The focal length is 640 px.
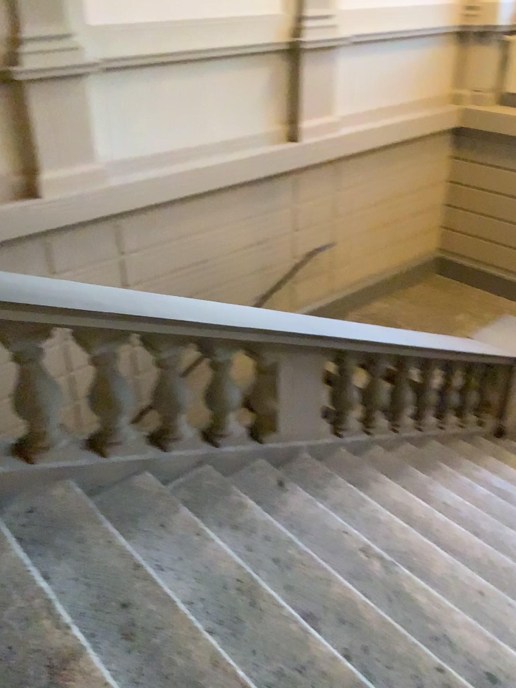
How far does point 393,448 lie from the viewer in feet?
13.8

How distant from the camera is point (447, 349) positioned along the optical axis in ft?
12.6

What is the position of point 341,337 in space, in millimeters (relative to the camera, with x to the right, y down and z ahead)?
(426, -36, 3268)

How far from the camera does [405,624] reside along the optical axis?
246 centimetres

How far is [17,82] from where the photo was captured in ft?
14.4

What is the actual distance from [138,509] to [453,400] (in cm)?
265

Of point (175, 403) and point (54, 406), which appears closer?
point (54, 406)

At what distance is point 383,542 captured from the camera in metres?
3.03

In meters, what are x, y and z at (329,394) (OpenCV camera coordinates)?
(0.43, 0.30, 3.84)

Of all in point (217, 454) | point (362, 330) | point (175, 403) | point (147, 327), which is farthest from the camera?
point (362, 330)

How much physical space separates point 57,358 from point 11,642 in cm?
94

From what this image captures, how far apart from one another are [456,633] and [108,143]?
395 centimetres

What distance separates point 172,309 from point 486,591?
6.08ft

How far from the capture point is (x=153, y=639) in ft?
6.44

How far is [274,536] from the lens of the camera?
271cm

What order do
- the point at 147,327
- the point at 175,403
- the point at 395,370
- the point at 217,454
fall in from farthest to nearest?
the point at 395,370, the point at 217,454, the point at 175,403, the point at 147,327

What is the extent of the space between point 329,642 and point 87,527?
0.95m

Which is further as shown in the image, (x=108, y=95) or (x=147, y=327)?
(x=108, y=95)

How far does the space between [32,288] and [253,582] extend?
1314 mm

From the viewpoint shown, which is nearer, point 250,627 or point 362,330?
point 250,627

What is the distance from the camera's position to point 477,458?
15.2ft

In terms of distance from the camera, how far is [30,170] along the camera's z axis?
4.68 m

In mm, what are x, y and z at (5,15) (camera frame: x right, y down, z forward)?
(-1696, -2203, 4241)
